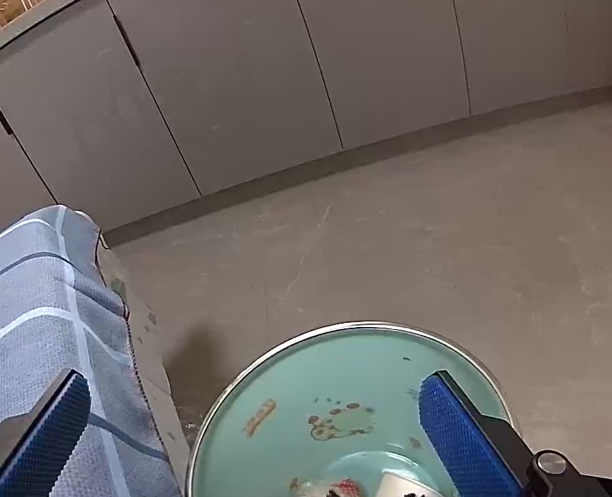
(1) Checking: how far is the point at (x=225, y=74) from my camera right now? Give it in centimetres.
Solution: 97.8 centimetres
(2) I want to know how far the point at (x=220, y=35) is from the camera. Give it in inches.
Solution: 36.0 inches
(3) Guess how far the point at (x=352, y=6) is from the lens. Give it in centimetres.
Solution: 91.3 centimetres
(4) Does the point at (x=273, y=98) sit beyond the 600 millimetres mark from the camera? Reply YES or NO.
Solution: YES
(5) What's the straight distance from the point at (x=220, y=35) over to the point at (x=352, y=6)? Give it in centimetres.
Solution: 33.2 centimetres
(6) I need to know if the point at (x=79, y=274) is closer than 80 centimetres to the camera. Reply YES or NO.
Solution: YES
